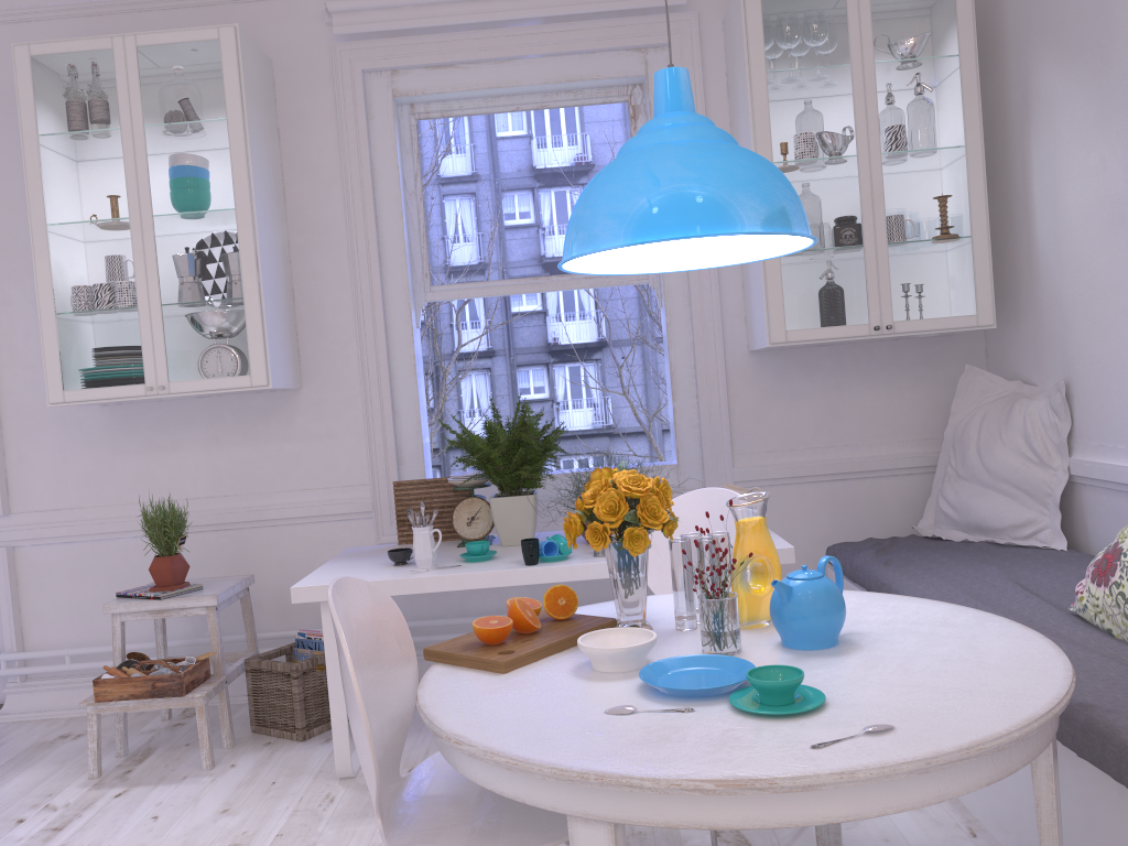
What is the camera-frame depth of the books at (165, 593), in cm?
350.6
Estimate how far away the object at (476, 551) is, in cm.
314.4
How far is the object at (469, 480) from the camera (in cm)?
353.2
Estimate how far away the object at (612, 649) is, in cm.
179.1
